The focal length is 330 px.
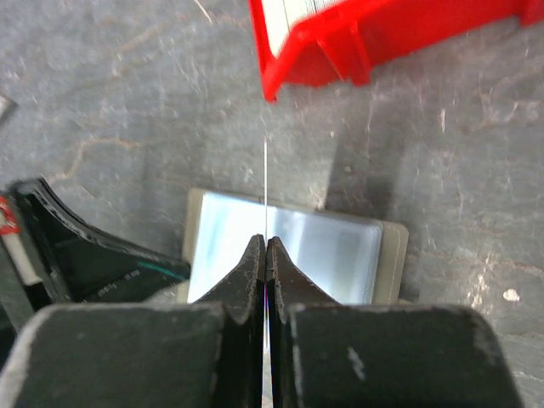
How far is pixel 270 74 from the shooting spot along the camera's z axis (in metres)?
0.18

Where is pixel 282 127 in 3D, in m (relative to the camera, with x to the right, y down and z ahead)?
(0.008, -0.055, 0.235)

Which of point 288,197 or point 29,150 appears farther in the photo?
point 29,150

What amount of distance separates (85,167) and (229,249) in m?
0.19

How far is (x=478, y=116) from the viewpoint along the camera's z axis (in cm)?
18.5

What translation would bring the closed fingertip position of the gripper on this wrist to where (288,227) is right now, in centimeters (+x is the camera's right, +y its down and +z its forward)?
(1.4, -0.3, 7.1)

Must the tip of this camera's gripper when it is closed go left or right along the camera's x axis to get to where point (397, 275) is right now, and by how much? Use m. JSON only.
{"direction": "right", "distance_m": 0.079}

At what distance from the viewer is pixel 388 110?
20.5 centimetres

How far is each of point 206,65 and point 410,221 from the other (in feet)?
0.63

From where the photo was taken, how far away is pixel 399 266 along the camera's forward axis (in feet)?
0.66

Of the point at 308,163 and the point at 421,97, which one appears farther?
the point at 308,163

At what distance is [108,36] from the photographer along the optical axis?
0.31 m

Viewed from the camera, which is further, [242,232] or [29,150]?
[29,150]

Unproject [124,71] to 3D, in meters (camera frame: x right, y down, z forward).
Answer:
(-0.134, -0.122, 0.303)

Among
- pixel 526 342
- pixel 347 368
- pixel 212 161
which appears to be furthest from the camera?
pixel 212 161

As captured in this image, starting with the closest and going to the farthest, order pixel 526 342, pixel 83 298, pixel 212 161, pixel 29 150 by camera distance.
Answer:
pixel 526 342 → pixel 83 298 → pixel 212 161 → pixel 29 150

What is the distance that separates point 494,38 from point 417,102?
0.05 meters

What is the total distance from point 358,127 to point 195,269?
0.499ft

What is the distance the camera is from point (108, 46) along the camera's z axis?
1.028 feet

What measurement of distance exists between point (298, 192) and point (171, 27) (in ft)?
0.60

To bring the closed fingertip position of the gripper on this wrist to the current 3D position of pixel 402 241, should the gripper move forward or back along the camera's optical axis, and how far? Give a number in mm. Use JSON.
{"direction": "forward", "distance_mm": 50}

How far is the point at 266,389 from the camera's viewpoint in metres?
0.09

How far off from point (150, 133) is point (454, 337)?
0.29 m

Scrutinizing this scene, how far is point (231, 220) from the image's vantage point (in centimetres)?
23.4

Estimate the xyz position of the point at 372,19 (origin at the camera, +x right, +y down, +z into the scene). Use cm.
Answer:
(4.5, -8.2, 14.5)

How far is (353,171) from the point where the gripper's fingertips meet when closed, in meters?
0.09

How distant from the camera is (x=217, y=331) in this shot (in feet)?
0.12
